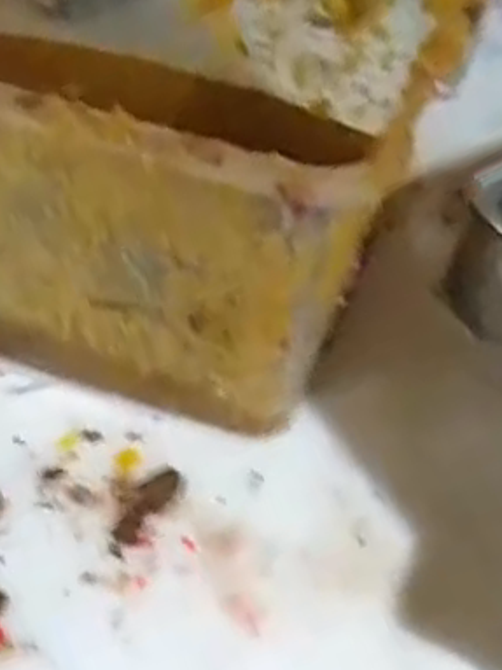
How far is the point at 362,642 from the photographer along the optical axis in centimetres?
52.1

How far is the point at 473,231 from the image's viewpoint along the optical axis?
54.0 cm

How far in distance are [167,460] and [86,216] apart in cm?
14.7

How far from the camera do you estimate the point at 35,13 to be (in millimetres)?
787

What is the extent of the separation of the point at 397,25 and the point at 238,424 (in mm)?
274

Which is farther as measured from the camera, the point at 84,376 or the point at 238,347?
the point at 84,376

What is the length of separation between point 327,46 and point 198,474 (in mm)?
302

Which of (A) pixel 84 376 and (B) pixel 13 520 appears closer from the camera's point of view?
(B) pixel 13 520

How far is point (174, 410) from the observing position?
605 millimetres

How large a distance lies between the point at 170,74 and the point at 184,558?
0.35 m

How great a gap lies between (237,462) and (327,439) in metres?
0.06

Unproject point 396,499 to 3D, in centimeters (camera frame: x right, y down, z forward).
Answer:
(8.0, 9.2, 60.4)

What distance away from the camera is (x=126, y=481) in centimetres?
57.3

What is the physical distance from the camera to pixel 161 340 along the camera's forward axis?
56.6 centimetres

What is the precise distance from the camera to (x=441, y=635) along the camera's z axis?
56.7 cm

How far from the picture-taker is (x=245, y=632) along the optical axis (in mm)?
523

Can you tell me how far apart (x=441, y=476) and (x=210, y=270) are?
0.586 ft

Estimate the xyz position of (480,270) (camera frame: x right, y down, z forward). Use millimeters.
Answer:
(108, -28, 543)

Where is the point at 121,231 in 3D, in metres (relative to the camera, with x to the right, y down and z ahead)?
(-0.062, -0.048, 0.520)

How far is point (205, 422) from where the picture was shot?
0.61 metres

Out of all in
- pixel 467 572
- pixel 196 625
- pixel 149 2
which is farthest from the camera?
pixel 149 2

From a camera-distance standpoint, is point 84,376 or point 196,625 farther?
point 84,376

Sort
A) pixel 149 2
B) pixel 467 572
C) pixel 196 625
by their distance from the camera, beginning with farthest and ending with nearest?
pixel 149 2 > pixel 467 572 > pixel 196 625
